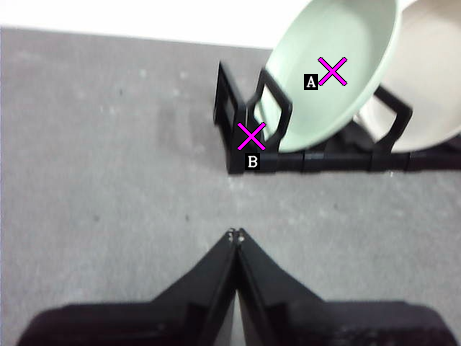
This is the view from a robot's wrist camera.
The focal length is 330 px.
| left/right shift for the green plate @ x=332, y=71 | Right: 4.1 in |
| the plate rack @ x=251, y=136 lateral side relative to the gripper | Right |
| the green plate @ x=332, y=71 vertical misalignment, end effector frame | Up: 2.0 in |
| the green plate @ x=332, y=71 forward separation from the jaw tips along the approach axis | 10.0 in |
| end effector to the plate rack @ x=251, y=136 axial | 9.6 in |
